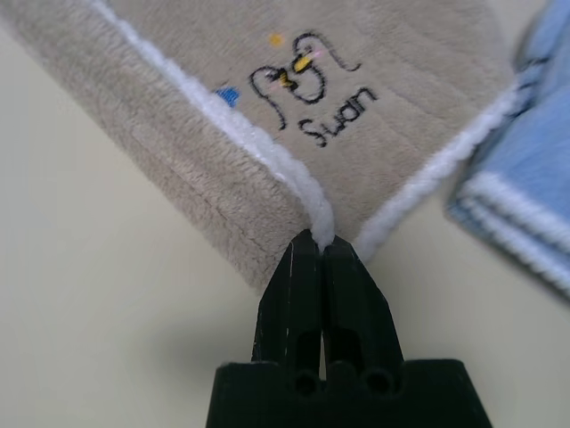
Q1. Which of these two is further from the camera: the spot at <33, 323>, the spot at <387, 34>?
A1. spot at <387, 34>

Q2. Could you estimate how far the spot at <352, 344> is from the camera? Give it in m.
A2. 0.080

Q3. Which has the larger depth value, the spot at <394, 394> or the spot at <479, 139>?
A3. spot at <479, 139>

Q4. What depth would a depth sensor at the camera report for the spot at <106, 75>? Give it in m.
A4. 0.117

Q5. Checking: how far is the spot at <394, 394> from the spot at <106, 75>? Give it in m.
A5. 0.125

